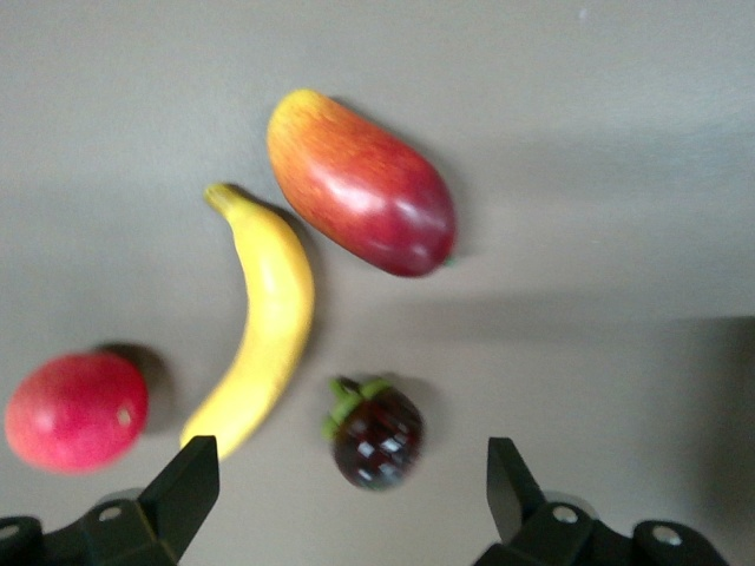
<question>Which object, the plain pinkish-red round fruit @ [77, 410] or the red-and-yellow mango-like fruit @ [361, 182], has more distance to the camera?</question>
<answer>plain pinkish-red round fruit</answer>
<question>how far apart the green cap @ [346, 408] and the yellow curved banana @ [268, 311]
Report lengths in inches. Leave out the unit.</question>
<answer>3.0</answer>
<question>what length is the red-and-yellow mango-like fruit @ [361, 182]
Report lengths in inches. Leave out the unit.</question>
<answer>4.5</answer>
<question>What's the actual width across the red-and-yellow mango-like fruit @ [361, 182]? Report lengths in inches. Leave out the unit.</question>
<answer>2.5</answer>
